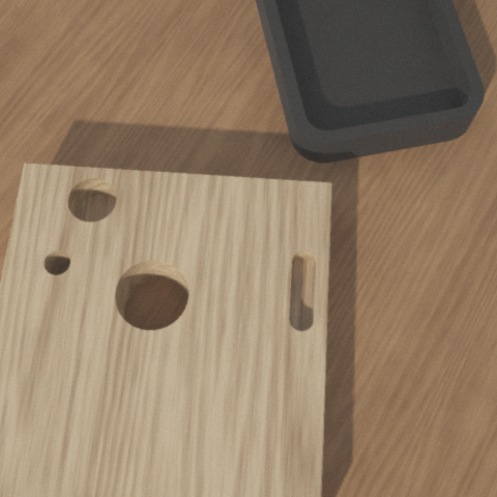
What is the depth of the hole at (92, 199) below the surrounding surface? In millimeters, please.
17

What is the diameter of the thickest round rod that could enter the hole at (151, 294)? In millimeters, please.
31

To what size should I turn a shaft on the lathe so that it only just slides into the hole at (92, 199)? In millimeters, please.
21

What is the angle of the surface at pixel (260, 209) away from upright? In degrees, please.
90

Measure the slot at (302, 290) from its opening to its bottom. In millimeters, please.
9

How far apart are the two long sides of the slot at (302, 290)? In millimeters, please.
10

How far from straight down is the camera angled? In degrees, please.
21

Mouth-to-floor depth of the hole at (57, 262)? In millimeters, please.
20

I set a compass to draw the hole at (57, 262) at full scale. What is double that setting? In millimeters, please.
11

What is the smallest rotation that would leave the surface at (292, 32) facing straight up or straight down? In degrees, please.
0

